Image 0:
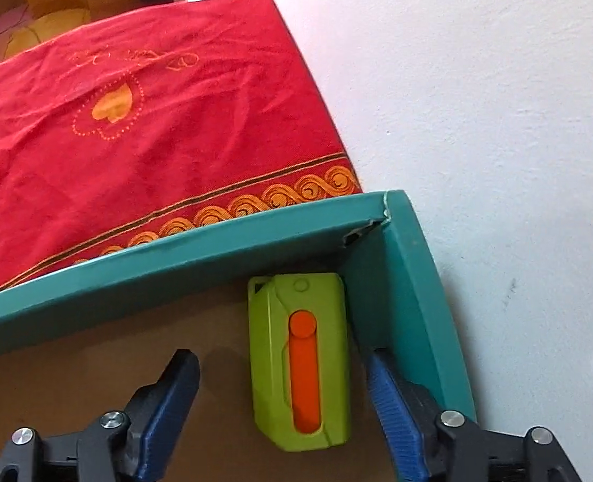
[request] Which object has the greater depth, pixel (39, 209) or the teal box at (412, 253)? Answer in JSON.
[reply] {"answer": "pixel (39, 209)"}
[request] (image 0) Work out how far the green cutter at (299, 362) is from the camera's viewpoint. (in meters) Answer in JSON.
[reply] {"answer_m": 0.111}
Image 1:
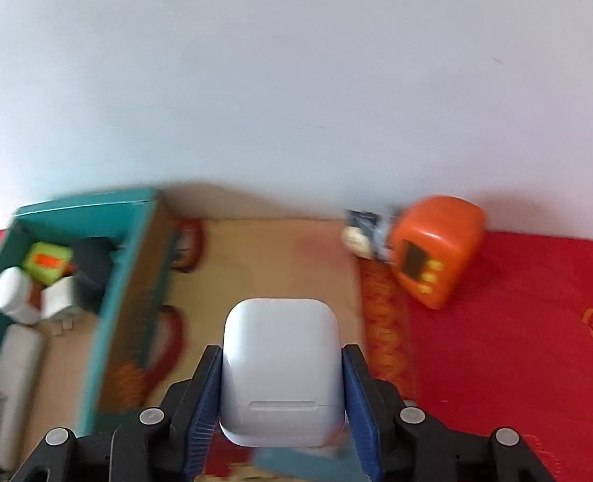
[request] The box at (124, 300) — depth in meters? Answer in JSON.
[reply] {"answer_m": 0.192}
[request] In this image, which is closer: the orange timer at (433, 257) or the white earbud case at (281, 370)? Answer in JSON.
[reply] {"answer": "white earbud case"}
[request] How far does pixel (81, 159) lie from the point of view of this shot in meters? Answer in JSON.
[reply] {"answer_m": 0.216}
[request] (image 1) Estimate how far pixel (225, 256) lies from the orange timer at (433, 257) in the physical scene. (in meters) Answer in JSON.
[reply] {"answer_m": 0.152}
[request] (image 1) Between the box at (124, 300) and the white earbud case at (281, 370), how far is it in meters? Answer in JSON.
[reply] {"answer_m": 0.144}
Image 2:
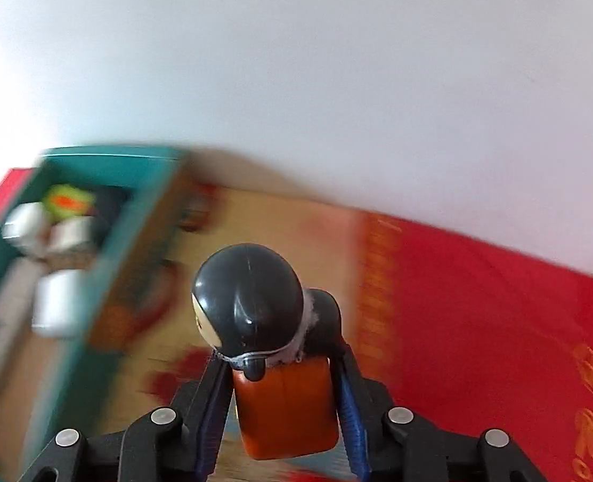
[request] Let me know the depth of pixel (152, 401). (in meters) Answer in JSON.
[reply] {"answer_m": 0.201}
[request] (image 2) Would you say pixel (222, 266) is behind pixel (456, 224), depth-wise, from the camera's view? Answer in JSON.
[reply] {"answer": false}
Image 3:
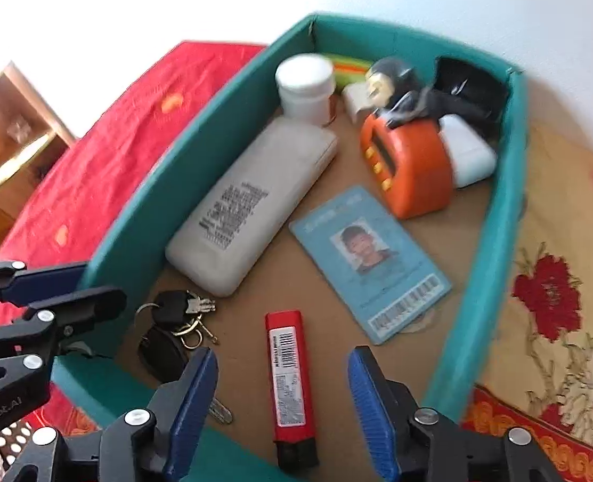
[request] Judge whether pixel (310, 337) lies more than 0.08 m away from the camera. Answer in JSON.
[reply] {"answer": true}
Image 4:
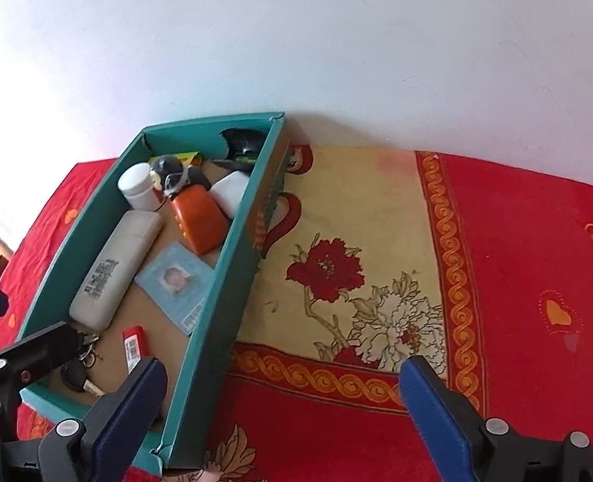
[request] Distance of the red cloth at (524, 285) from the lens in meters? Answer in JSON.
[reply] {"answer_m": 0.223}
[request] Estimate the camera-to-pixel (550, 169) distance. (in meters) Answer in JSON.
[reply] {"answer_m": 0.286}
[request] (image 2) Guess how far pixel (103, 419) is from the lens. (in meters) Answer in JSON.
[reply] {"answer_m": 0.194}
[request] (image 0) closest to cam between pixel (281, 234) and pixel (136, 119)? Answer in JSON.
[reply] {"answer": "pixel (281, 234)"}
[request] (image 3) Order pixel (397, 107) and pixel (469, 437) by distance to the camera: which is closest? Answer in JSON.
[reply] {"answer": "pixel (469, 437)"}
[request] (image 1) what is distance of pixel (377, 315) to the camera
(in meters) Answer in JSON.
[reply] {"answer_m": 0.208}
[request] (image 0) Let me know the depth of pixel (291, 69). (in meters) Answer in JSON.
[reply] {"answer_m": 0.185}
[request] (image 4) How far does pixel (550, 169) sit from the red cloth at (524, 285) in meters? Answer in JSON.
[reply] {"answer_m": 0.170}
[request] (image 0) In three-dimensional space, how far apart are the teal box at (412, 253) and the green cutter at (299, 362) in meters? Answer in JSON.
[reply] {"answer_m": 0.055}
